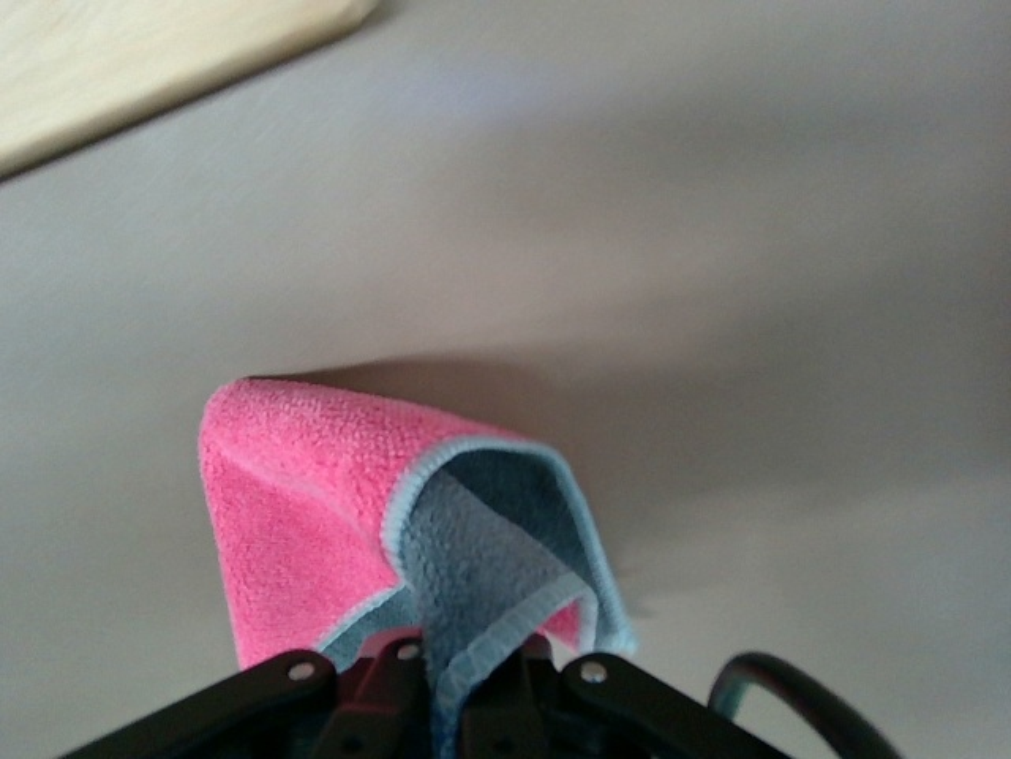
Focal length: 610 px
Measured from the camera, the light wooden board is 0.161 metres away.
